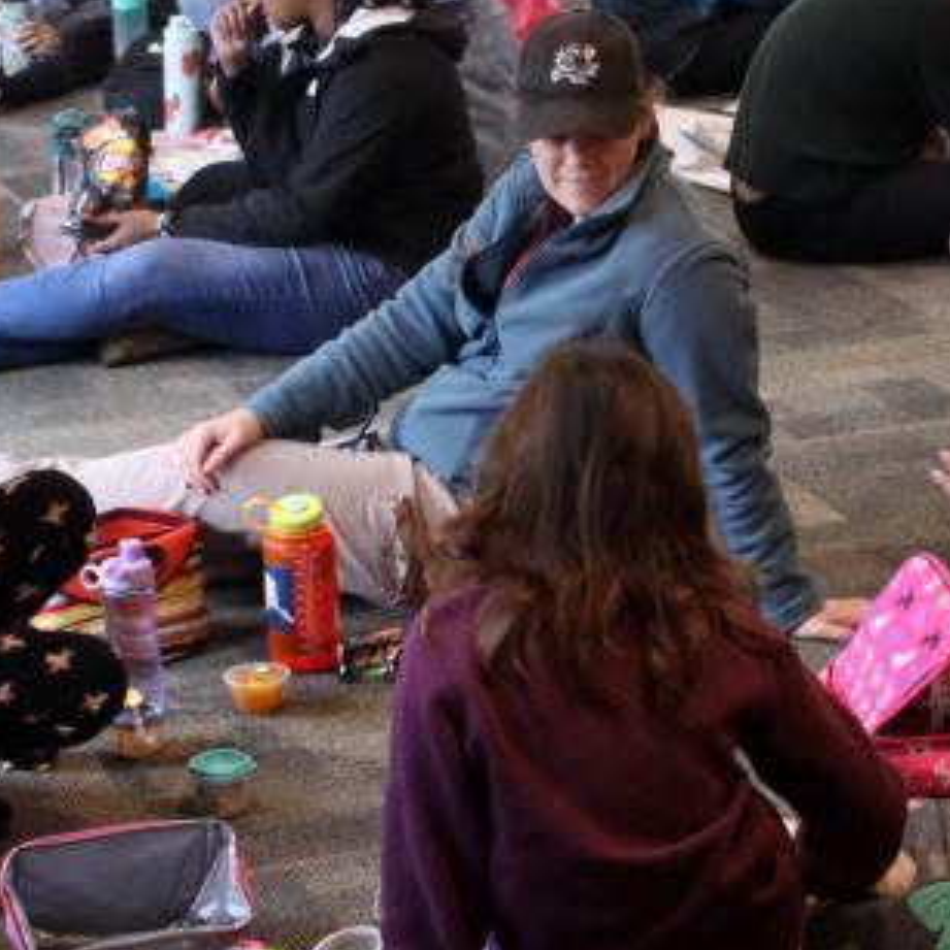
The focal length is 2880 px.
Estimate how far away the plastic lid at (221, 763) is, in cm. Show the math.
Opposite edges: (185, 764), (256, 764)
Actual size ≈ 9.2 cm
Size in the image = 256 − 185 = 71 px
Distance from the camera = focal length × actual size ÷ size in the image = 2880 × 9.2 ÷ 71 = 373.2 cm
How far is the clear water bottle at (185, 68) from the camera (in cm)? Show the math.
Opposite edges: (183, 16), (182, 137)
Actual size ≈ 28.3 cm
Size in the image = √((183 − 182)² + (137 − 16)²) = 121 px
Distance from the camera = focal length × actual size ÷ size in the image = 2880 × 28.3 ÷ 121 = 673.6 cm
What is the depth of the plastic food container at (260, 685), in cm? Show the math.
Opposite edges: (223, 680), (289, 680)
Actual size ≈ 9.2 cm
Size in the image = 289 − 223 = 66 px
Distance from the camera = focal length × actual size ÷ size in the image = 2880 × 9.2 ÷ 66 = 401.5 cm
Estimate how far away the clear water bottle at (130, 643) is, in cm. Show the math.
Opposite edges: (120, 543), (156, 723)
Actual size ≈ 25.2 cm
Size in the image = √((156 − 120)² + (723 − 543)²) = 184 px
Distance from the camera = focal length × actual size ÷ size in the image = 2880 × 25.2 ÷ 184 = 394.4 cm
